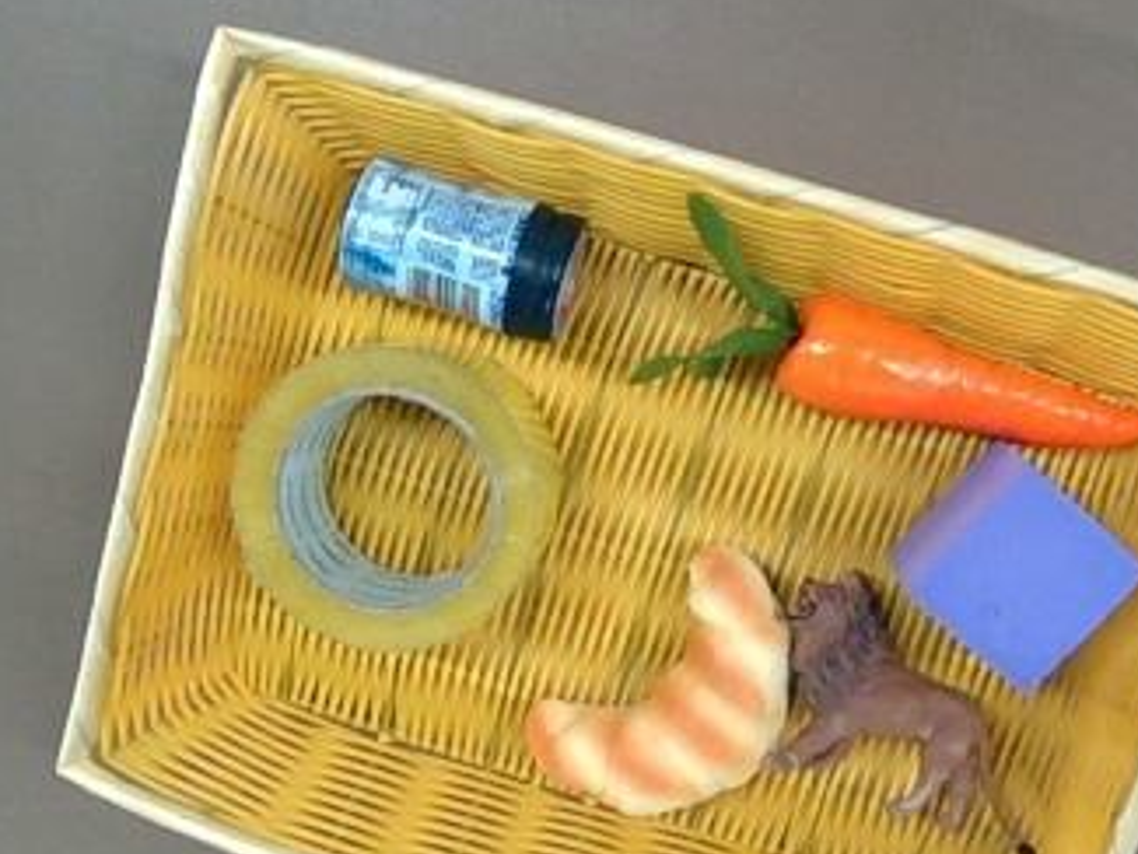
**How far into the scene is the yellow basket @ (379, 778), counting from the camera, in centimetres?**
approximately 53.9 cm

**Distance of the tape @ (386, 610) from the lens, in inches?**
approximately 19.5 in

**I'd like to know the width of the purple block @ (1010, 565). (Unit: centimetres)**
approximately 7.2 cm

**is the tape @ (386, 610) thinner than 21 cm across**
yep

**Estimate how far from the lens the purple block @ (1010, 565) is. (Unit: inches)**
approximately 18.5 in

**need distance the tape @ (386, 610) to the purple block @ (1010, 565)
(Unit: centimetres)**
approximately 22.5 cm

